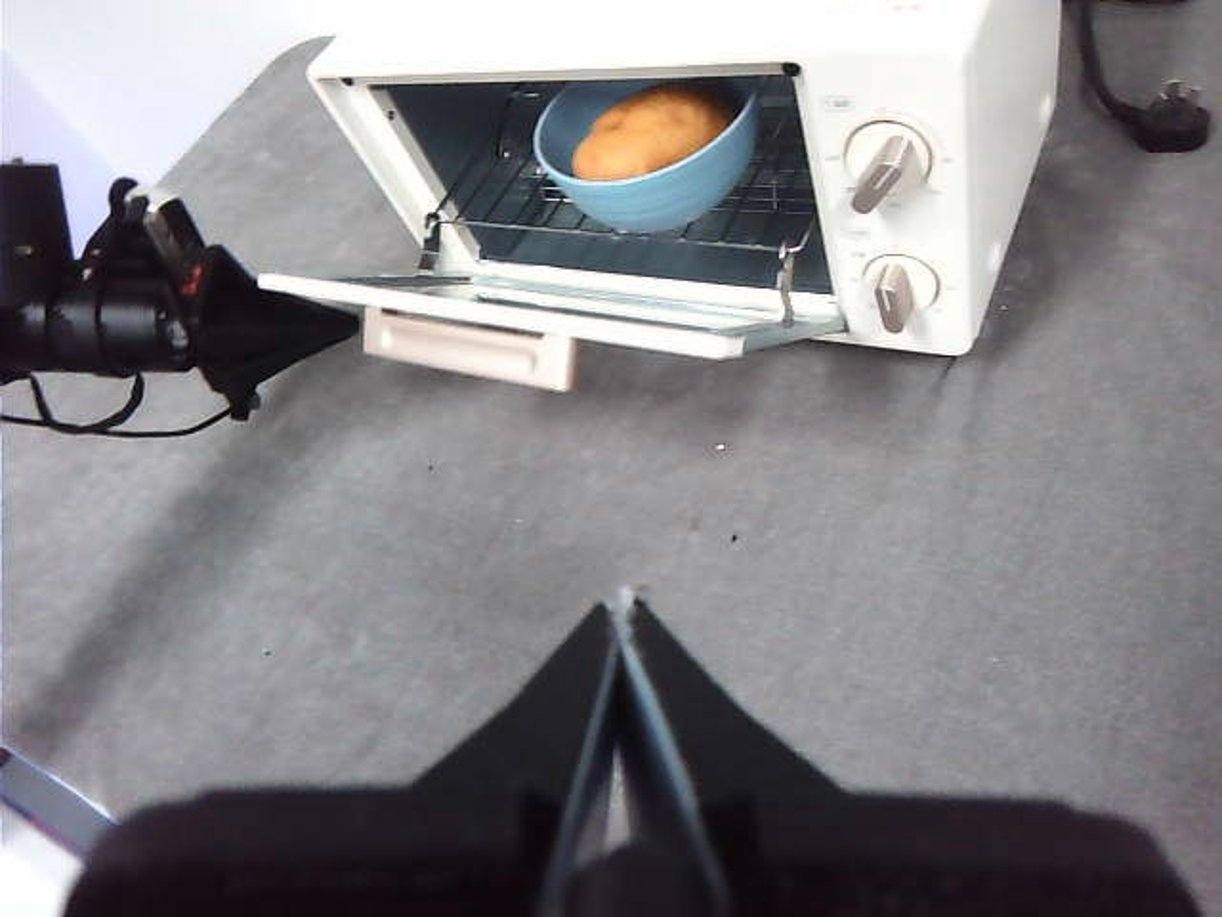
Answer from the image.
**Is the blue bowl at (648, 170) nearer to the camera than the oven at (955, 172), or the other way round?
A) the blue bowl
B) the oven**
B) the oven

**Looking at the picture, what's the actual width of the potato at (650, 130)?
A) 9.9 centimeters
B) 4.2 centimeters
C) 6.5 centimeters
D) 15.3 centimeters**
B) 4.2 centimeters

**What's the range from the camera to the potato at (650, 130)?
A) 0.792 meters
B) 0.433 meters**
B) 0.433 meters

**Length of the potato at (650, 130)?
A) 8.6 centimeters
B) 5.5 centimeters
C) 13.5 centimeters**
A) 8.6 centimeters

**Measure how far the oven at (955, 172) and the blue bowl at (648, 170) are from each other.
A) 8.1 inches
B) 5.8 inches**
B) 5.8 inches

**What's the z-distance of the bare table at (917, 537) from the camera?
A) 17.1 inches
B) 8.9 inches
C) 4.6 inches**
A) 17.1 inches

